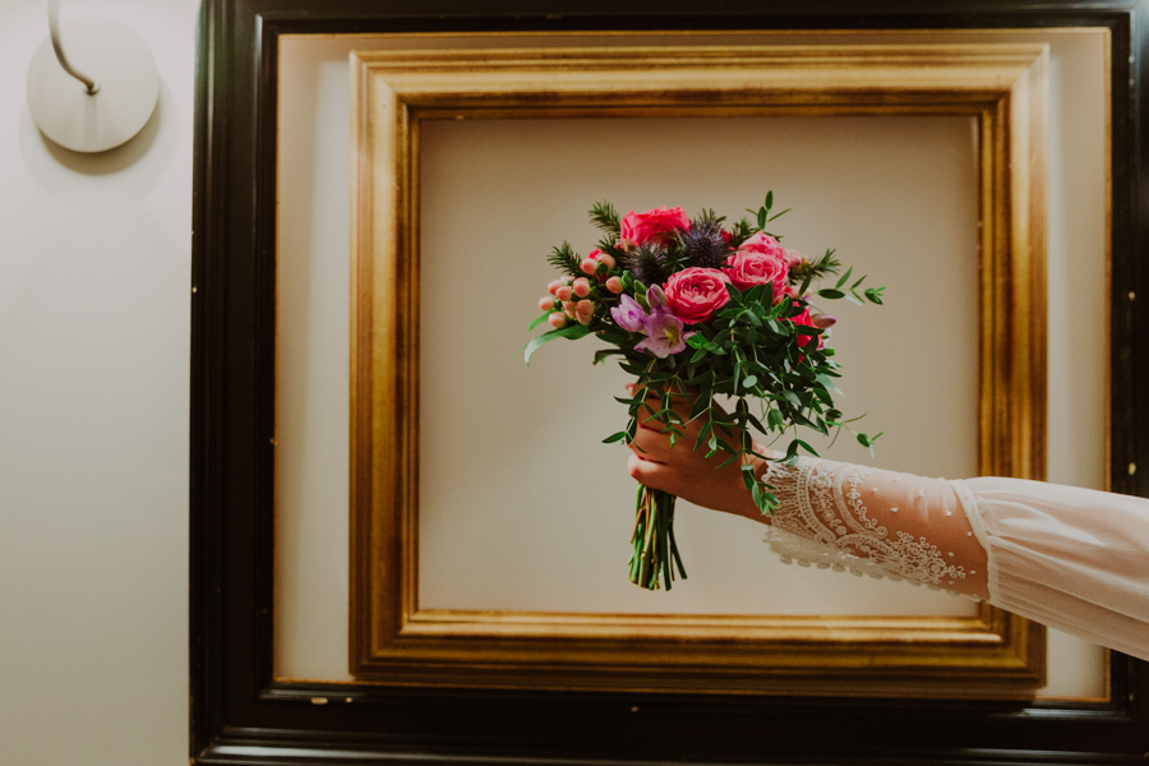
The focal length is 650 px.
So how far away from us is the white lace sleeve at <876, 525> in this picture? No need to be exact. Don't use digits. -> four hundred ninety millimetres
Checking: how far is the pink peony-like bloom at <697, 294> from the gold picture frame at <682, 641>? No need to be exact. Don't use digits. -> three hundred eighty-one millimetres
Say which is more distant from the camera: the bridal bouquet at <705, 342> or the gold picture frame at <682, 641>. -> the gold picture frame
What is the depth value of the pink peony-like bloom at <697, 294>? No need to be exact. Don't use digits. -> four hundred sixty-one millimetres
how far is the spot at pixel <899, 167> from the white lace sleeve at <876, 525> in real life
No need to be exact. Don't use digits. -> three hundred ninety-eight millimetres
